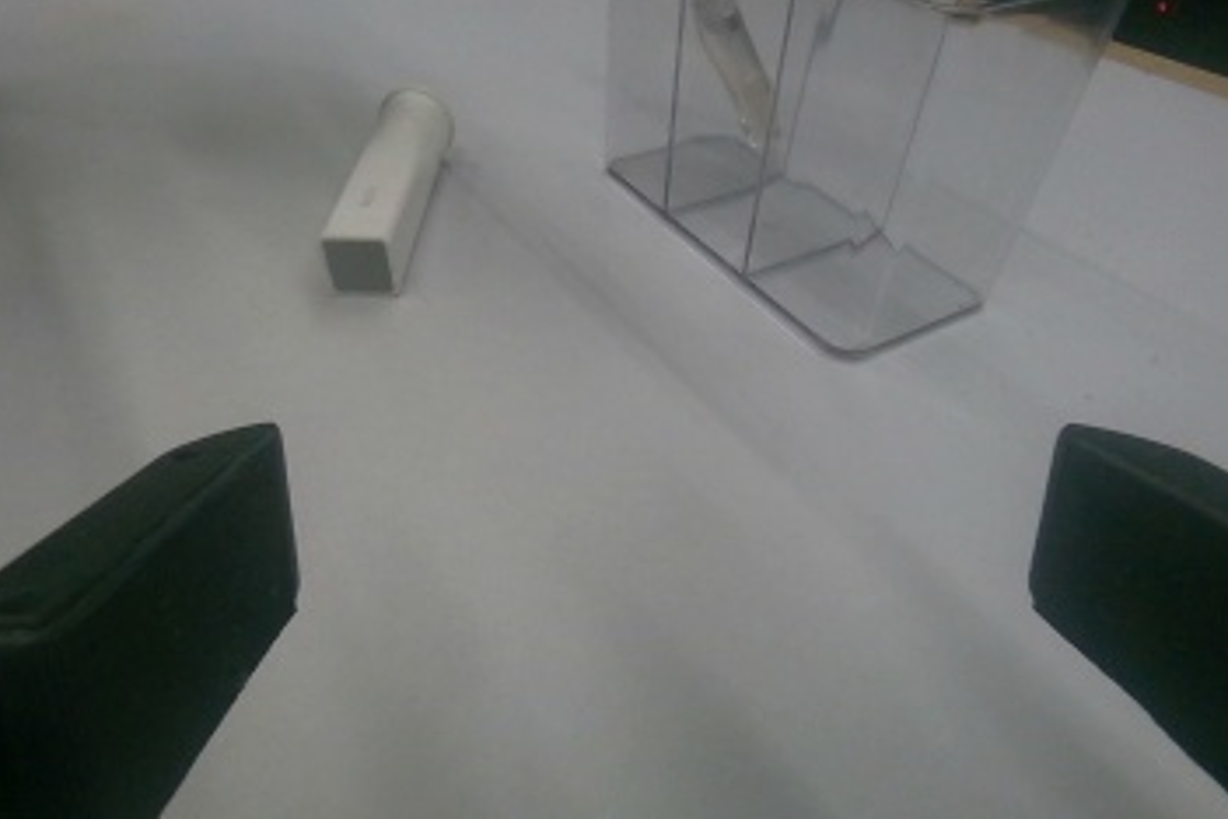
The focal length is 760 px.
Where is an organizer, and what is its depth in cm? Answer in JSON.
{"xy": [841, 110], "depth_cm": 16.8}
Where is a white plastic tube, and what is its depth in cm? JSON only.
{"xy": [376, 215], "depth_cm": 20.9}
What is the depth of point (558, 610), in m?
0.144
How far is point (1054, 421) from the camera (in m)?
0.185
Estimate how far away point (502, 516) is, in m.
0.160
